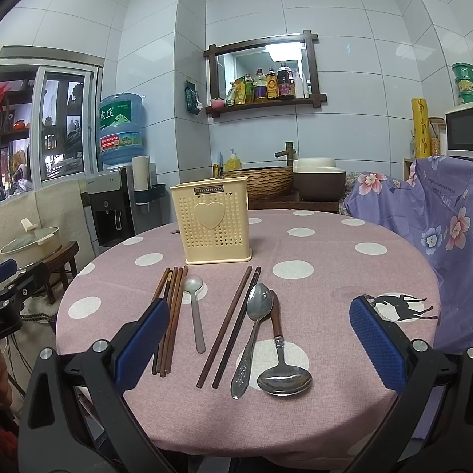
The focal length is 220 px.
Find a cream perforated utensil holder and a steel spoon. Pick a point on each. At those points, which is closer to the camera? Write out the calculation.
Cream perforated utensil holder: pixel (211, 209), depth ≈ 39.1 cm
Steel spoon: pixel (259, 302), depth ≈ 26.5 cm
Comparison: 26.5 < 39.1
Closer: steel spoon
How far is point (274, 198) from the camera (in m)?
1.058
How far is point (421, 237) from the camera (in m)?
0.793
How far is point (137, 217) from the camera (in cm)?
101.0
